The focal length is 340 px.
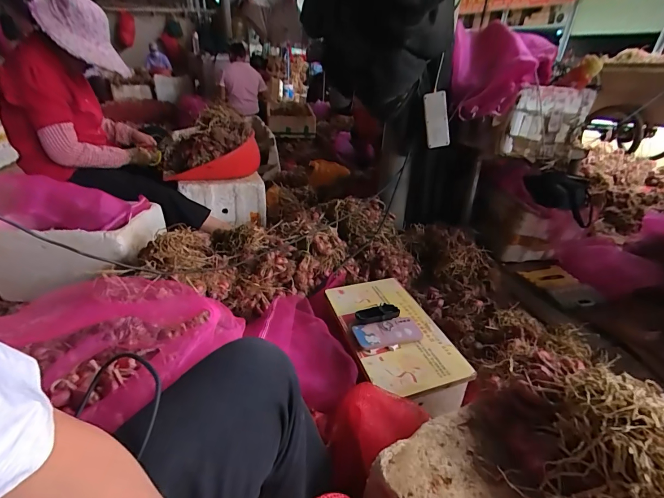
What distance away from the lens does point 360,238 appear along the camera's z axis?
130.3 centimetres

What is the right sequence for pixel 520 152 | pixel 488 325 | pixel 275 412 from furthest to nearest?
pixel 520 152 > pixel 488 325 > pixel 275 412

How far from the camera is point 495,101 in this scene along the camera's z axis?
1.214 metres

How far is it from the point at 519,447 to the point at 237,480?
0.375 metres

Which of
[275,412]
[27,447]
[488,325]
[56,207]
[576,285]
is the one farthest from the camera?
[576,285]

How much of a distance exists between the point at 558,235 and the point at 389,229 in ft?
2.607

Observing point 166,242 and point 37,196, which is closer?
point 166,242

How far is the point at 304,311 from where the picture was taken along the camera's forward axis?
94.2 centimetres

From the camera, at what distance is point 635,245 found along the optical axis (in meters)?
1.769

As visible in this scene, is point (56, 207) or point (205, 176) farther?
point (205, 176)

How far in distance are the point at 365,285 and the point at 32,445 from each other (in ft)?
2.866

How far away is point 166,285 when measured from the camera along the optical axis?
3.099ft

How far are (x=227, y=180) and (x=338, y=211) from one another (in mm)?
558

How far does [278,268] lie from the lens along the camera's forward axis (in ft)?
3.534

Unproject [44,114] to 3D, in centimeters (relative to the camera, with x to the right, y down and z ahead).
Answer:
(-103.3, -48.4, 123.7)

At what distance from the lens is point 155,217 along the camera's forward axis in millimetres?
1395

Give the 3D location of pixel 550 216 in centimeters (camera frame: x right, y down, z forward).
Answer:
(95.1, -14.1, 150.0)

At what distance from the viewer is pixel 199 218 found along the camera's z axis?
5.070ft

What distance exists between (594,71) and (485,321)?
3.580 ft

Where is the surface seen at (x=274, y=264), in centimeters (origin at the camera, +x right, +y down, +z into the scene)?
(-17.8, 4.9, 107.0)

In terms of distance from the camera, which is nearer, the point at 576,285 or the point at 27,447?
the point at 27,447

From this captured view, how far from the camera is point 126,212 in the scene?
4.096 ft

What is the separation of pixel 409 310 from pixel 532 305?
2.415 ft
